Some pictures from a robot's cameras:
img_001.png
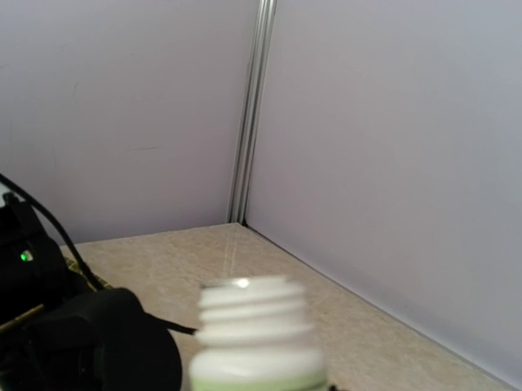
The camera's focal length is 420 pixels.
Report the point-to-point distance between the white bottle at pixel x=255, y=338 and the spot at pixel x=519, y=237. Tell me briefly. Roughly 608 millimeters in a straight line.
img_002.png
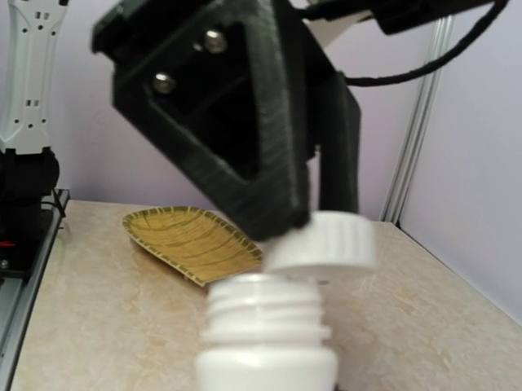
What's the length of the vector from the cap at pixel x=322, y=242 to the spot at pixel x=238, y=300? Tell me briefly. Somewhere around 24 millimeters.
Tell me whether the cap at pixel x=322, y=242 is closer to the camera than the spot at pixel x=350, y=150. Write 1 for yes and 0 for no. 1
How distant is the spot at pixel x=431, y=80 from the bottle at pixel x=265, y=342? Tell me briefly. I get 954 millimeters.
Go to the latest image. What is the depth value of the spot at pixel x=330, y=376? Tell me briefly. Estimated at 80 millimeters.
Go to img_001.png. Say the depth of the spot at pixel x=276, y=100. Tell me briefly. I'd say 937 millimeters.
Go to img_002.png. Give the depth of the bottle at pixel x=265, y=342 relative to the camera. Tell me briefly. I'd estimate 78 millimeters.
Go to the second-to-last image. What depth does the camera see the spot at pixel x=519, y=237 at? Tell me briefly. It's about 545 millimeters away.
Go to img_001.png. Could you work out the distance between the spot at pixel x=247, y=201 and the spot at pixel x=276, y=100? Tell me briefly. 266 millimeters or so.
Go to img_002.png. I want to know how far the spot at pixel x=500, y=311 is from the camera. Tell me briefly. Roughly 630 millimeters.
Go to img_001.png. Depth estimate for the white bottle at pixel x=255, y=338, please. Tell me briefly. The camera is 74 millimeters from the white bottle at pixel x=255, y=338.
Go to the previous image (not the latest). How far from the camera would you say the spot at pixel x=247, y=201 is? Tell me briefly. 1049 millimeters from the camera.
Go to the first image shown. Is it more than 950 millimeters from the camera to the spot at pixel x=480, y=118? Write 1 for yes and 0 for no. 0
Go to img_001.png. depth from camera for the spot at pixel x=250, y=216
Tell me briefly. It's about 1040 millimeters away.
